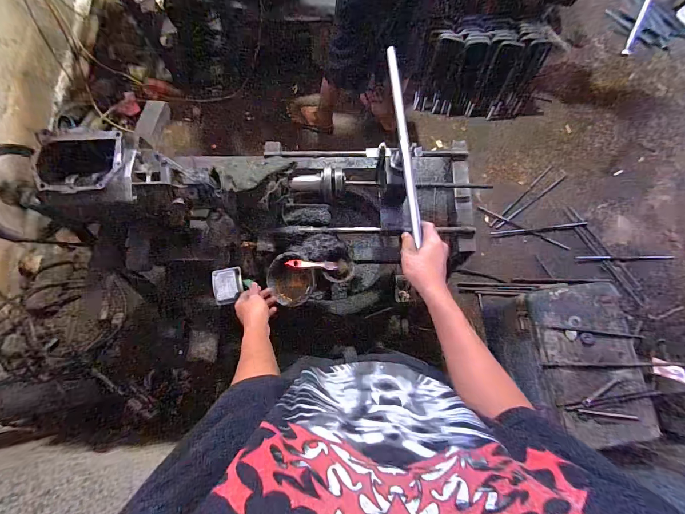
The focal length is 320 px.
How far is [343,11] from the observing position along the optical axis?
1.364 meters

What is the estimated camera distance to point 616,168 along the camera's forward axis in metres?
1.640

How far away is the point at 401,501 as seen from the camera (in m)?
0.240

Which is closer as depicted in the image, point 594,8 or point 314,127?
point 314,127

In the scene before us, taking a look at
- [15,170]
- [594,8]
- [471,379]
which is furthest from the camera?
[594,8]

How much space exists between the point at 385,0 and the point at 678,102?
5.046ft

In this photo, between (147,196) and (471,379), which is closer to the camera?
(471,379)

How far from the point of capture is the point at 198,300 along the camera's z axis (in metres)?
1.255

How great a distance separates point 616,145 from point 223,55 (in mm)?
2036

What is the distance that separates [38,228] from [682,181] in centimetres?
244.2

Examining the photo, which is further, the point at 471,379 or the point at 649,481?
the point at 649,481

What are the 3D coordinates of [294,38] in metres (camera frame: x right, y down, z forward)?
(-0.221, -1.003, 1.489)

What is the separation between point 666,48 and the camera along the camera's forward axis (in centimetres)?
192.7

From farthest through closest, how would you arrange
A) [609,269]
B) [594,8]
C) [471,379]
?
[594,8]
[609,269]
[471,379]

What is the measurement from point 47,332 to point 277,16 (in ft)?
5.645

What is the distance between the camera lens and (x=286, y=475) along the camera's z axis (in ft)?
0.813

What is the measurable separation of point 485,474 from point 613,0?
9.012 ft

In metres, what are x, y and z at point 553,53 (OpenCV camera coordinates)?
(0.974, -0.937, 1.498)

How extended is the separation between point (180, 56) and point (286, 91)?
577mm

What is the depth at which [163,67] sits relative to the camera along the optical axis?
1663mm

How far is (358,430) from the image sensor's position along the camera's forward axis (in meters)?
0.330

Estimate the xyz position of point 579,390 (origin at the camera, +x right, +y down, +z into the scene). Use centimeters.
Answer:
(73.5, 41.4, 100.7)

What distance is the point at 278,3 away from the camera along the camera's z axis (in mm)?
1433
